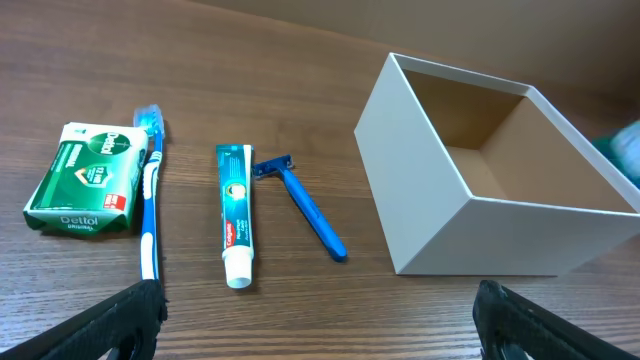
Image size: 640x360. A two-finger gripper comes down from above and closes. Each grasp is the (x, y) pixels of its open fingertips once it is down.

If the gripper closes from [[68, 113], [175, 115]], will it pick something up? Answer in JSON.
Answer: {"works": false, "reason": "off_balance"}

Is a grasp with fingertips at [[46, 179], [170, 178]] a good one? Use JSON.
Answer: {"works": true}

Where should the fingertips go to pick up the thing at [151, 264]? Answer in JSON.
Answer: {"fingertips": [[43, 175], [176, 163]]}

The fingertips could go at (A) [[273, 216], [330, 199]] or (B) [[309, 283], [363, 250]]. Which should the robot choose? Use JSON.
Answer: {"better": "A", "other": "off_balance"}

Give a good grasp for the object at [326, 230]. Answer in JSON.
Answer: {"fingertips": [[286, 212], [318, 202]]}

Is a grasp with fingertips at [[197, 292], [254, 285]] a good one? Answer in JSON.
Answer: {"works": false, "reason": "off_balance"}

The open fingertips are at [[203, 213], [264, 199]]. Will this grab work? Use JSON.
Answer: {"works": true}

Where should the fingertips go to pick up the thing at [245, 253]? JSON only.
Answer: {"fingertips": [[205, 206], [261, 210]]}

